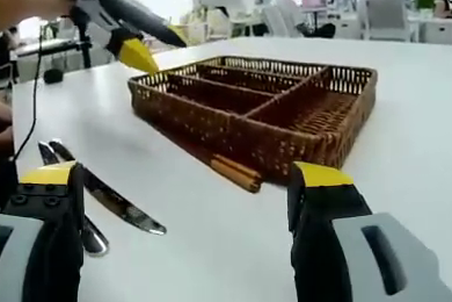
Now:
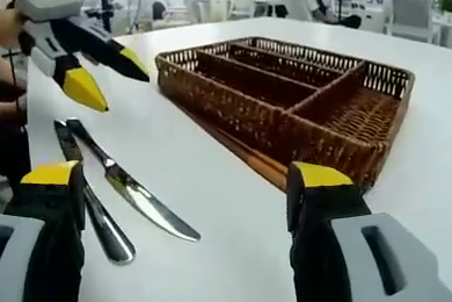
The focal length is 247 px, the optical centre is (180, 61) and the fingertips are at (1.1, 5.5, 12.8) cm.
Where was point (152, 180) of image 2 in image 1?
[124, 185]
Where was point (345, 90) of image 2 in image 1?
[308, 94]
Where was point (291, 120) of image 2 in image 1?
[246, 123]
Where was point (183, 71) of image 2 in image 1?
[153, 91]
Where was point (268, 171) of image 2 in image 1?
[231, 173]
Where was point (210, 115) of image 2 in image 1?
[178, 129]
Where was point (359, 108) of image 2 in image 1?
[324, 110]
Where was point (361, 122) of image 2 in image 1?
[324, 122]
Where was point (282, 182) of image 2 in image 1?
[246, 183]
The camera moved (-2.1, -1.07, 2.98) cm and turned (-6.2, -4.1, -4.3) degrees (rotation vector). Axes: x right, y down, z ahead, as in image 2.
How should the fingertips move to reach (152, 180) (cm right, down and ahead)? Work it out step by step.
Same point in image 1: (124, 185)
Lens distortion: too large to triangulate
Estimated depth: about 19.5 cm
Right of the camera: about -2.4 cm
Down from the camera: about 10.3 cm
Offset = (right, down, depth) - fingertips = (-2.4, 10.3, 19.5) - (1.1, 5.5, 12.8) = (-3.5, 4.8, 6.7) cm
If I closed now, would that point be between the fingertips? no
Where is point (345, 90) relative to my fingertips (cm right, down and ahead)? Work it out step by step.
Same point in image 1: (308, 94)
Lens distortion: too large to triangulate
Estimated depth: about 27.9 cm
Right of the camera: about 22.4 cm
Down from the camera: about 3.9 cm
Offset = (right, down, depth) - fingertips = (22.4, 3.9, 27.9) - (1.1, 5.5, 12.8) = (21.3, -1.6, 15.1) cm
If I closed now, would that point be between the fingertips? no
